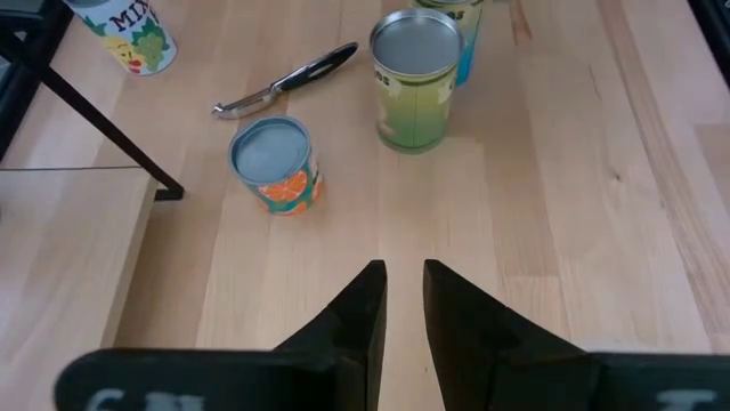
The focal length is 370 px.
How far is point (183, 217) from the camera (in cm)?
32.9
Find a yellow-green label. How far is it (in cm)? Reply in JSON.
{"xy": [414, 97], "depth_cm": 27.1}
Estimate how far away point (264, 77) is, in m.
0.391
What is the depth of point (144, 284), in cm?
30.4
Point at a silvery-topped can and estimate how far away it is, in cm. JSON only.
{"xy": [122, 21], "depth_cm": 34.8}
